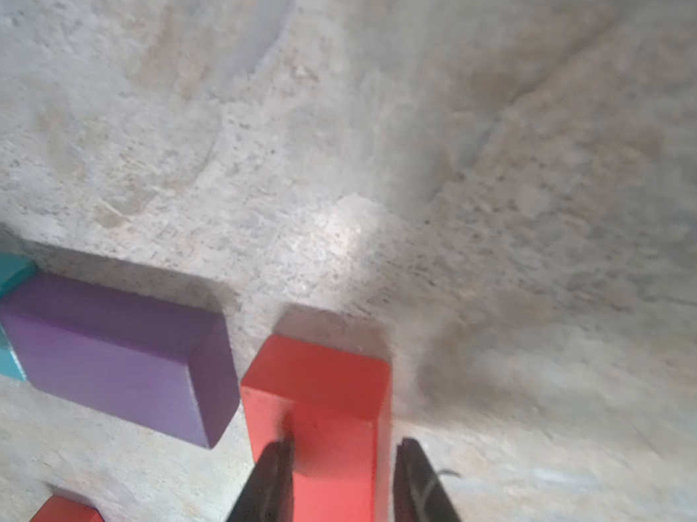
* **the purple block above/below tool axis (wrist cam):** 1.1 cm up.
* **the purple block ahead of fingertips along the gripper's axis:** 1.5 cm.
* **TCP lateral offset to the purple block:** 5.3 cm to the left.
